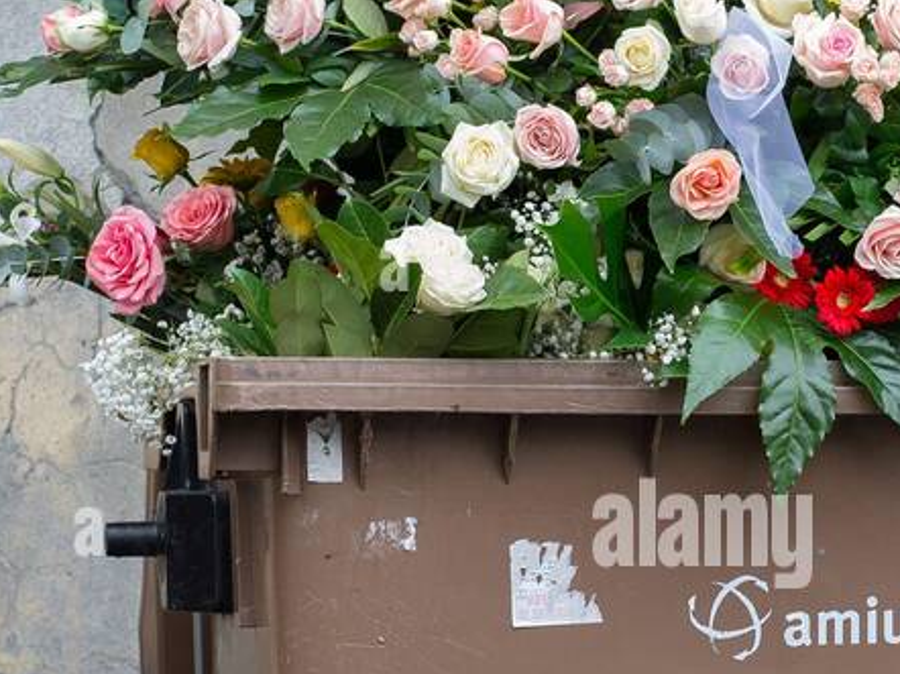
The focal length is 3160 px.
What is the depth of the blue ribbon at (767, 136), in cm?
375.4
